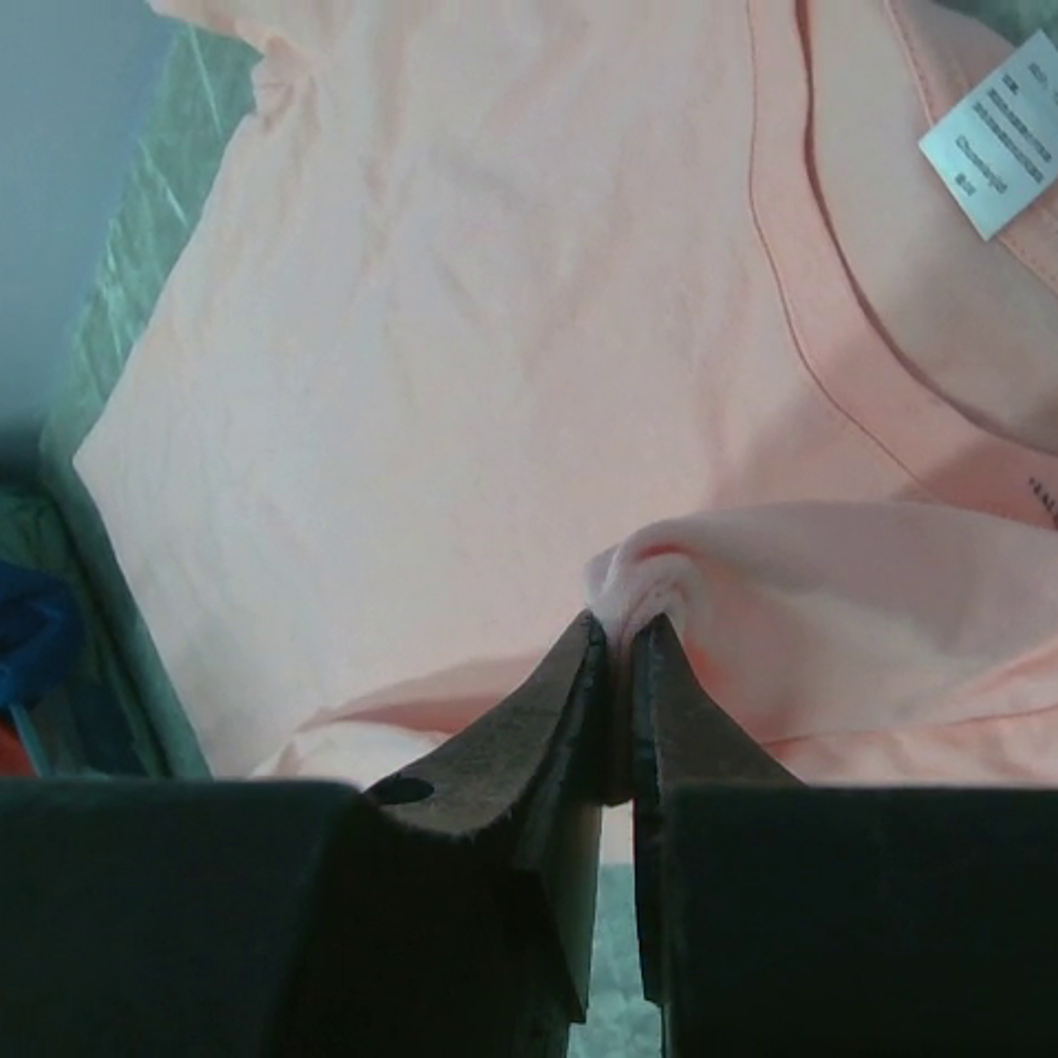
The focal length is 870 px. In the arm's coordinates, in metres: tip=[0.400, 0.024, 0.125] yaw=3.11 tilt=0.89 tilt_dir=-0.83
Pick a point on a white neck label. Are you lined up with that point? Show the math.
White neck label: pixel (1006, 142)
Going straight down, the gripper lands at: (910, 506)
Offset right in the image ≈ 0.021 m
Offset up in the image ≈ 0.087 m
Image right, in the arm's axes = (cos(yaw), sin(yaw)) = (cos(3.11), sin(3.11)) = (-1.000, 0.032)
Image up, in the arm's axes = (-sin(yaw), cos(yaw)) = (-0.032, -1.000)
Move = offset right * image right + offset up * image up = 0.021 * (-1.000, 0.032) + 0.087 * (-0.032, -1.000) = (-0.024, -0.086) m
Goal = tip + move = (0.400, 0.024) + (-0.024, -0.086) = (0.376, -0.062) m
Distance to move = sqrt((-0.024)^2 + (-0.086)^2) = 0.089 m
Lined up (within 0.02 m)? 0.089 >= 0.02, so no
